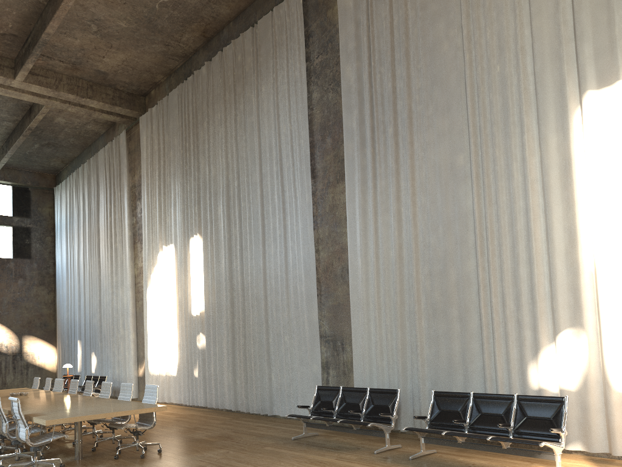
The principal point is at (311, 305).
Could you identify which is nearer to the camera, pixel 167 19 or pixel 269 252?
pixel 269 252

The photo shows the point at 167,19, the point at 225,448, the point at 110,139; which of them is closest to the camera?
the point at 225,448

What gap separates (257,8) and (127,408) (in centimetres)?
945

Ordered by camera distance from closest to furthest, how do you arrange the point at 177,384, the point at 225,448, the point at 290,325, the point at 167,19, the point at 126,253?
1. the point at 225,448
2. the point at 290,325
3. the point at 167,19
4. the point at 177,384
5. the point at 126,253

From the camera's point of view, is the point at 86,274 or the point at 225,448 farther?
the point at 86,274

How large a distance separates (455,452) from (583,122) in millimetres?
4481

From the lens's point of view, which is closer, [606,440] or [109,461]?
[606,440]

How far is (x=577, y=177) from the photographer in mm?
6605

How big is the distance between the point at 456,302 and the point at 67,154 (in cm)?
1857

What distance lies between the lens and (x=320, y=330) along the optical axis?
10362mm

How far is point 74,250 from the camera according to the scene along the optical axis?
2082cm

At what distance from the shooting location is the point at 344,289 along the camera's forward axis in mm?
9874

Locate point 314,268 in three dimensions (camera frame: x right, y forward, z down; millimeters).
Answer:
(76, 10295, -719)

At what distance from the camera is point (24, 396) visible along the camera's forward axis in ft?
34.7

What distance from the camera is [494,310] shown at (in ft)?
24.2

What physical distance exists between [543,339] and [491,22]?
14.7 ft

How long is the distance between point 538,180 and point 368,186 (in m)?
3.07

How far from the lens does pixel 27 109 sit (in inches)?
668

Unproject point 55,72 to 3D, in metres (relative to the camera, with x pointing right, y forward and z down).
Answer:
(-7.09, 14.81, -6.46)

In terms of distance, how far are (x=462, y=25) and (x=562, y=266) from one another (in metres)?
3.86

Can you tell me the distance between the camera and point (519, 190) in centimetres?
718

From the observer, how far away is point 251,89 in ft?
39.1

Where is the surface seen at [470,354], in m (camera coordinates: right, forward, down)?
(2.30, 7.69, 0.71)
